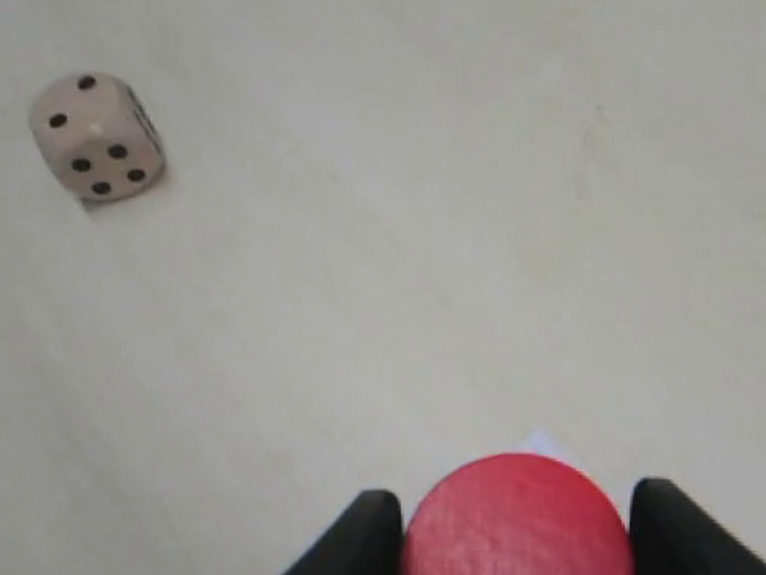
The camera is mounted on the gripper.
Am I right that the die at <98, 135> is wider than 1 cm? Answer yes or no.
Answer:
yes
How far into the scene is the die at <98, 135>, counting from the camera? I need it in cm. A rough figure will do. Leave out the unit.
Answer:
25
